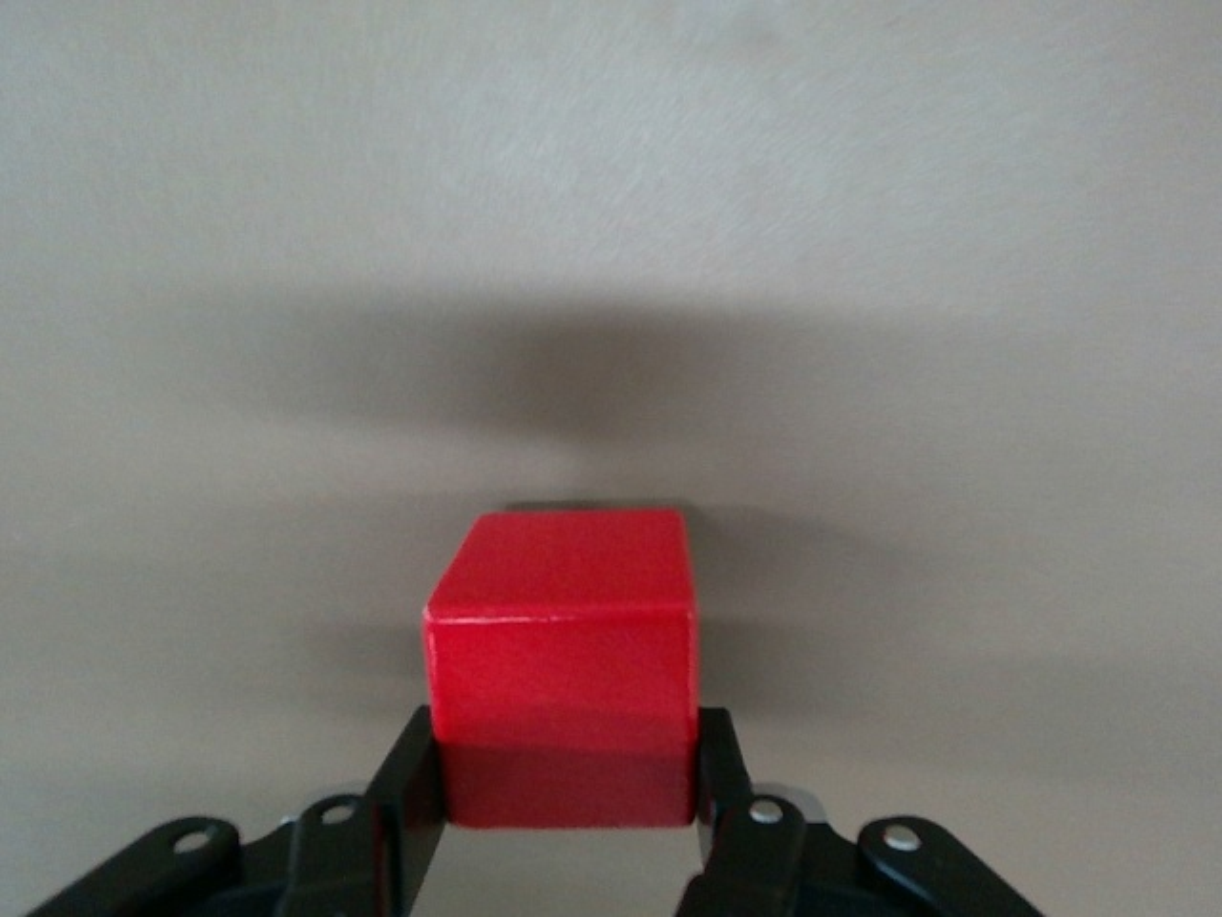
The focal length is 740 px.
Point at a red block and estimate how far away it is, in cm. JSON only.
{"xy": [562, 612], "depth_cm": 13.1}
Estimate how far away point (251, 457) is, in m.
0.19
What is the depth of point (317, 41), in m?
0.16
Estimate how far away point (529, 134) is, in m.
0.17
